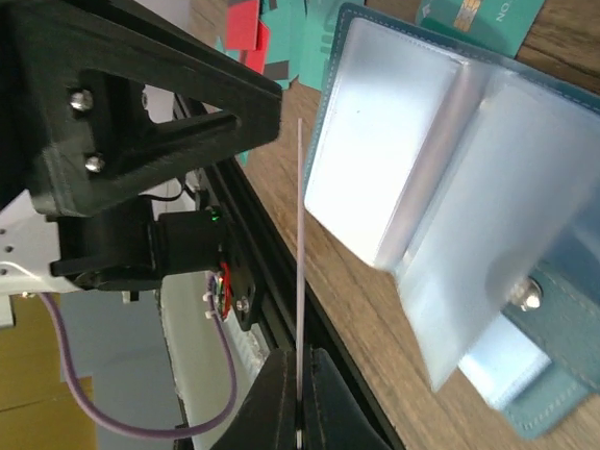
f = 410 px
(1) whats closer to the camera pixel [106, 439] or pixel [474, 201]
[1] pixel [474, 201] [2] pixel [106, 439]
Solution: [1] pixel [474, 201]
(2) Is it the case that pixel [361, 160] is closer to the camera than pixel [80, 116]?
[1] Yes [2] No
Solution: [2] No
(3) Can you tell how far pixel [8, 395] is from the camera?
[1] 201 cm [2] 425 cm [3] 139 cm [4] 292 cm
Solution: [4] 292 cm
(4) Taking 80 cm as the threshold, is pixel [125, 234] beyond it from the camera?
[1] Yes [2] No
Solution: [2] No
